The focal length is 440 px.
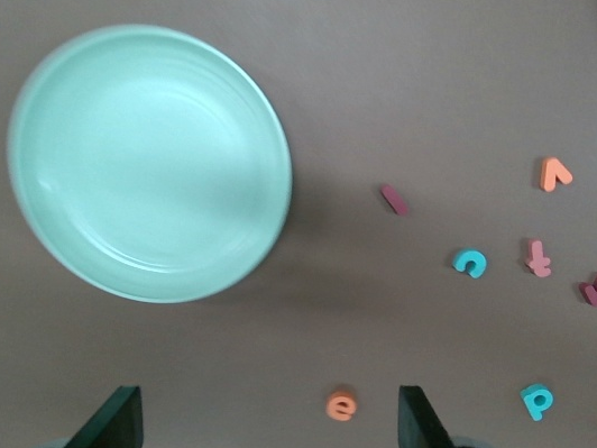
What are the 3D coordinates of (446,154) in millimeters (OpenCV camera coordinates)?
(114, -54, 336)

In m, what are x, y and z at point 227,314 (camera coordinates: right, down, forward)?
(-0.061, 0.077, 0.368)

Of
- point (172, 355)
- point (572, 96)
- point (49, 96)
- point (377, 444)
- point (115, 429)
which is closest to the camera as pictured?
point (115, 429)

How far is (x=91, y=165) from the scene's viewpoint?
0.325 m

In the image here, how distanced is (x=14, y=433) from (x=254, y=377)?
231 millimetres

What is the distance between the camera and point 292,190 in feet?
1.118

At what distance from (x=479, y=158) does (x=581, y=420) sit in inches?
10.82

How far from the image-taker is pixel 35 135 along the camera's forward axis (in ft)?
1.012

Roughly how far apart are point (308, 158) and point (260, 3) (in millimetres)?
114

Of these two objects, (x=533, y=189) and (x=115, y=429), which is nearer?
(x=115, y=429)

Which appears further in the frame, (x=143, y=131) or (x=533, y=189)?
(x=533, y=189)

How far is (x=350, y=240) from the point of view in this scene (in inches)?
13.88

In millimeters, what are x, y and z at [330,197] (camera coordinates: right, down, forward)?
(25, -21, 343)

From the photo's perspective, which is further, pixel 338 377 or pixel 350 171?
pixel 338 377

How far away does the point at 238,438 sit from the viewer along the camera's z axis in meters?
0.401

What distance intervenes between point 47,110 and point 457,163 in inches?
11.98

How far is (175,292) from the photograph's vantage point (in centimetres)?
34.2

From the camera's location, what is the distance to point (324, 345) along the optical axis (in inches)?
14.85

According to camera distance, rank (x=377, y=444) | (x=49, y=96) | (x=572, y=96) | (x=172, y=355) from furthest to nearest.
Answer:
(x=377, y=444) > (x=172, y=355) > (x=572, y=96) > (x=49, y=96)

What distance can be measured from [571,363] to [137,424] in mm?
389

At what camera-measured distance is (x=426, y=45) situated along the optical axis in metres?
0.315

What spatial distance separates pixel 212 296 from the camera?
363 mm

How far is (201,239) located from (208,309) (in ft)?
0.211
